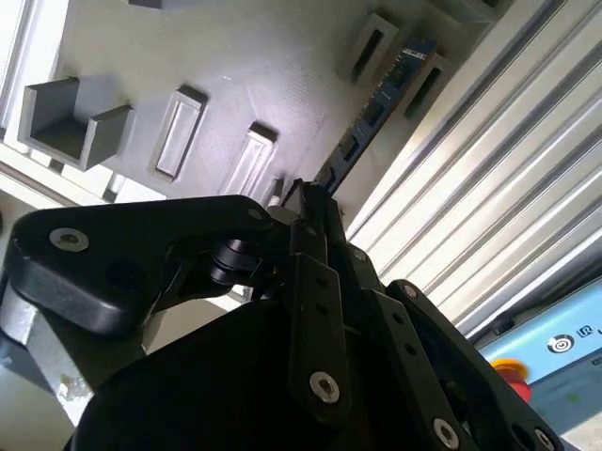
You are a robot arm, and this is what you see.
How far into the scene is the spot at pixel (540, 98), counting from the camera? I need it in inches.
Roughly 8.6 inches.
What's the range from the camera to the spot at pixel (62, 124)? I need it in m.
About 0.224 meters.
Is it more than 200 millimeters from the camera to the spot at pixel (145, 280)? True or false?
false
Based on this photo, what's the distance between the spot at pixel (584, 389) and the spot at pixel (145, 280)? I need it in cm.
The distance is about 35.5 centimeters.
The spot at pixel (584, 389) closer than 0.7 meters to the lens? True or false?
true
